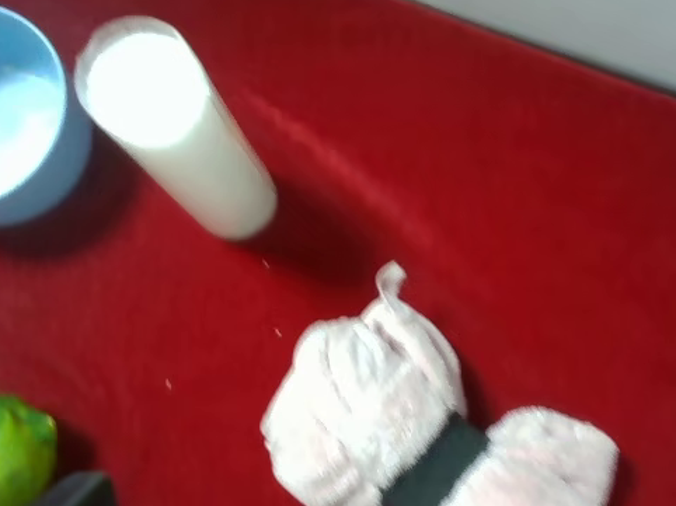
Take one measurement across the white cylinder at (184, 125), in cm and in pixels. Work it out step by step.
True size ≈ 4.2 cm
Endpoints: (138, 160), (220, 99)
Apparent size = √((220 − 138)² + (160 − 99)²) = 102 px
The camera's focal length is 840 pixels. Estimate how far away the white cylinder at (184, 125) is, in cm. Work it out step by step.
Distance from the camera = focal length × true size / apparent size = 840 × 4.2 / 102 = 34.6 cm
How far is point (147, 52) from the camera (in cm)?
34.1
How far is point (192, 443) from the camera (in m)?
0.456
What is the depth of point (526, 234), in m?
0.474
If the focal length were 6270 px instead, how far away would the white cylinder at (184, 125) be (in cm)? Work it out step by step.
Distance from the camera = focal length × true size / apparent size = 6270 × 4.2 / 102 = 258.2 cm
